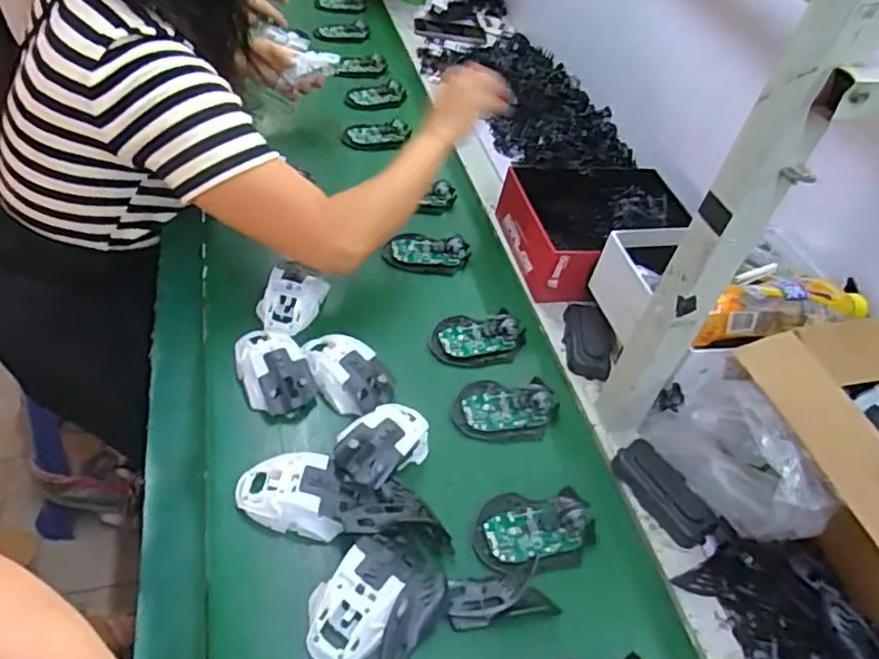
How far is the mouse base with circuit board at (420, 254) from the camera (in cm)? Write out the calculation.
Edges: (382, 251), (470, 255)
Actual size ~ 12.0 cm
Size in pixels = sqrt((470 - 382)**2 + (255 - 251)**2) = 88 px
Focal length ~ 650 px
Distance = focal length * actual size / size in pixels = 650 * 12.0 / 88 = 88.6 cm
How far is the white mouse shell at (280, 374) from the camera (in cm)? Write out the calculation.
Edges: (275, 332), (275, 418)
Actual size ~ 9.2 cm
Size in pixels = 418 - 332 = 86 px
Distance = focal length * actual size / size in pixels = 650 * 9.2 / 86 = 69.5 cm
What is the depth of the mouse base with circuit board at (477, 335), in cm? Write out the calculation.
Edges: (429, 345), (525, 334)
Actual size ~ 11.6 cm
Size in pixels = sqrt((525 - 429)**2 + (345 - 334)**2) = 97 px
Distance = focal length * actual size / size in pixels = 650 * 11.6 / 97 = 77.7 cm
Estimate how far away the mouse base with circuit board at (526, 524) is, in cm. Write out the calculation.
Edges: (473, 538), (594, 525)
Actual size ~ 11.5 cm
Size in pixels = sqrt((594 - 473)**2 + (538 - 525)**2) = 122 px
Distance = focal length * actual size / size in pixels = 650 * 11.5 / 122 = 61.3 cm
